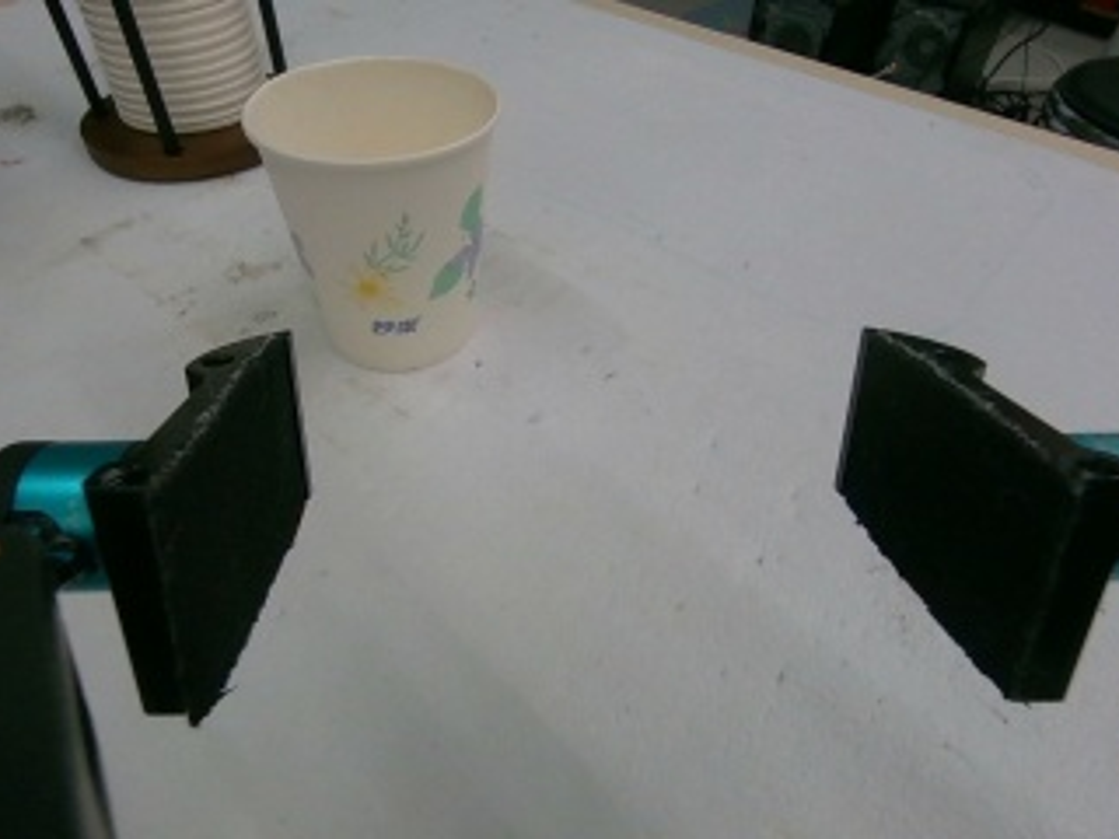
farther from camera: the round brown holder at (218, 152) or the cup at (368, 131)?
round brown holder
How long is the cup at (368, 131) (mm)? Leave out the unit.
96
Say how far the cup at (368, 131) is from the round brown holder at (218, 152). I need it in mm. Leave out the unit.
134
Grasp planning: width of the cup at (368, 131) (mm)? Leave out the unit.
58
